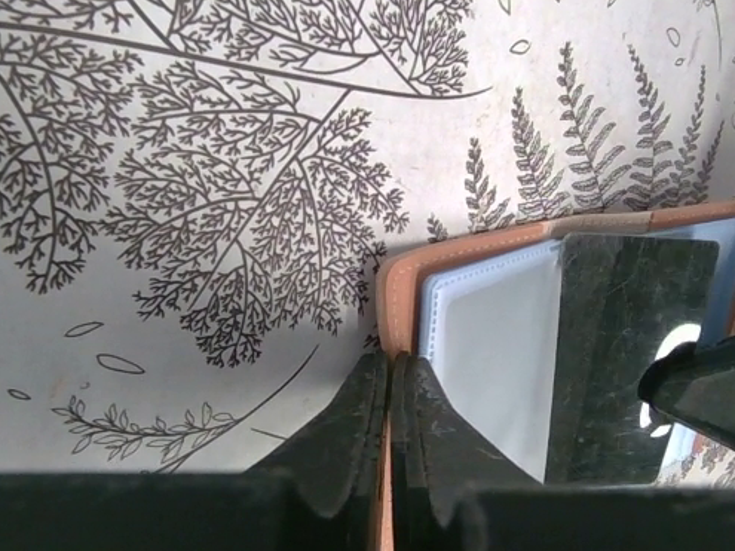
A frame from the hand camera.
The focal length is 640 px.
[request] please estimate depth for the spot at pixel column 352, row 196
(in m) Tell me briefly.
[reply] Roughly 0.135 m.
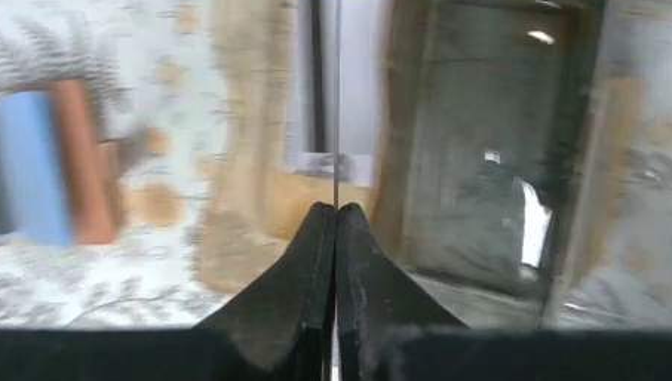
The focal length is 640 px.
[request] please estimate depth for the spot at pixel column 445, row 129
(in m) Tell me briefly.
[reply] Roughly 0.323 m.
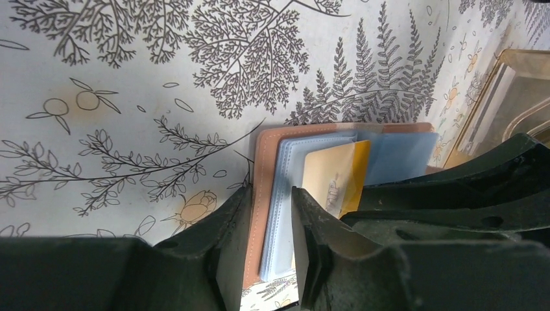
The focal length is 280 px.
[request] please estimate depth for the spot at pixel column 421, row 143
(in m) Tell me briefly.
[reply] Roughly 0.216 m.
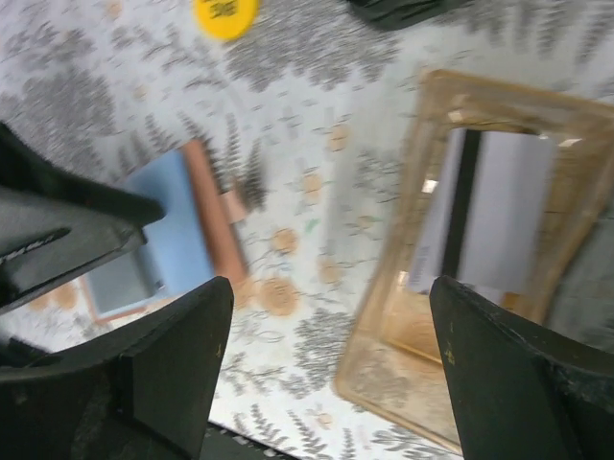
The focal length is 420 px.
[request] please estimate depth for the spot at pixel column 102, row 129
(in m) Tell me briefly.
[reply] Roughly 0.340 m.
